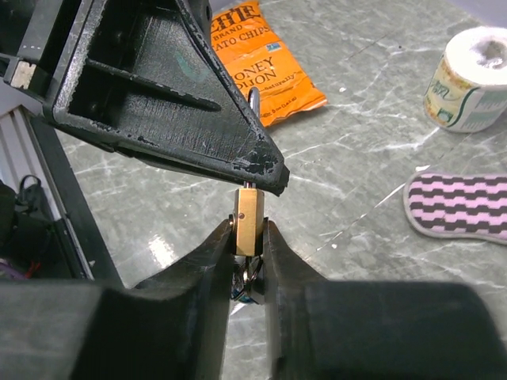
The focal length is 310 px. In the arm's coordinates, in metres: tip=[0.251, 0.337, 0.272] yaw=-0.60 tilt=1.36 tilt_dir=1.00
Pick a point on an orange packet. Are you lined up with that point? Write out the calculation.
Orange packet: pixel (257, 59)
Spot straight below the gripper: (248, 227)
Offset right in the image ≈ -0.035 m (as if seen from straight overhead; perspective puts the point's pixel right of the landing spot)
Offset up in the image ≈ 0.378 m
Image right, in the arm's axes = (cos(yaw), sin(yaw)) = (cos(-0.60), sin(-0.60)) = (0.825, -0.565)
Image up, in the arm's axes = (-sin(yaw), cos(yaw)) = (0.565, 0.825)
Move = offset right · image right + offset up · image up = -0.035 · (0.825, -0.565) + 0.378 · (0.565, 0.825) = (0.185, 0.332) m
Goal = tip + move = (0.251, 0.337) + (0.185, 0.332) = (0.436, 0.669) m
Distance to move = √(0.185² + 0.332²) = 0.380 m
Lined up (within 0.02 m)? 0.380 ≥ 0.02, so no
